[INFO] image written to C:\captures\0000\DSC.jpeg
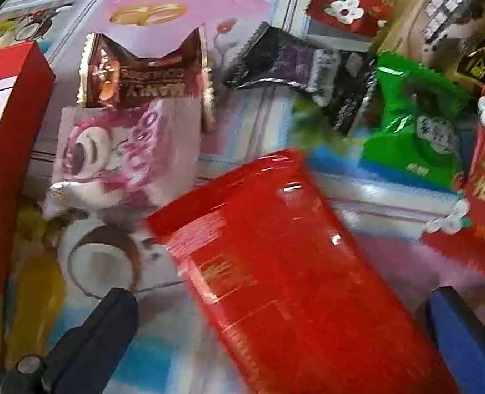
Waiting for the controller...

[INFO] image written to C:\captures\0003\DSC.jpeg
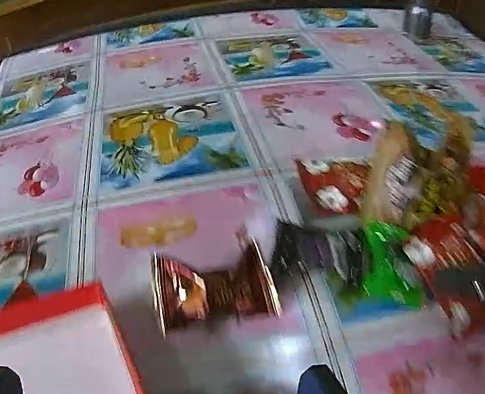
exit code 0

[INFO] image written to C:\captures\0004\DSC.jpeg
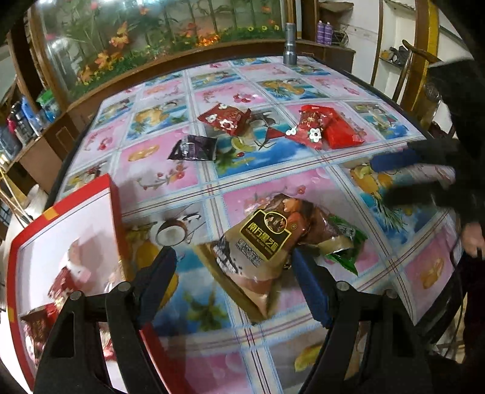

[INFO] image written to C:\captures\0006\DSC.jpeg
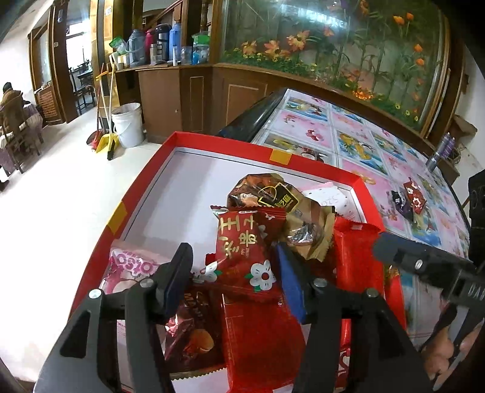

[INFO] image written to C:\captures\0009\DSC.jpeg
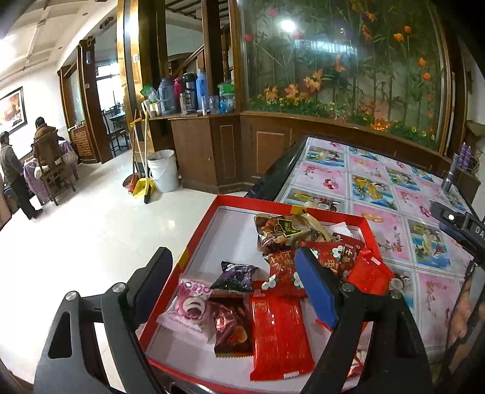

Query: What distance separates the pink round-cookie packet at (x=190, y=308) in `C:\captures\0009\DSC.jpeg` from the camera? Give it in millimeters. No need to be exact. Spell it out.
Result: one hundred fifty-four millimetres
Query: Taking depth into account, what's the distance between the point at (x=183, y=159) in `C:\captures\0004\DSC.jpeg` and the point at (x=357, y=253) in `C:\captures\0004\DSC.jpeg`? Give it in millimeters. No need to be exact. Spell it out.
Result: two hundred twenty millimetres
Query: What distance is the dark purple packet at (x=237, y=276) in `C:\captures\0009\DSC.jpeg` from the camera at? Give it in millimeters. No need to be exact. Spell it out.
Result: one hundred eighty-eight millimetres
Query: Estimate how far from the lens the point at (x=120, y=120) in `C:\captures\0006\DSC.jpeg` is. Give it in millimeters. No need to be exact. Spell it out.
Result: one thousand three hundred fifty-three millimetres
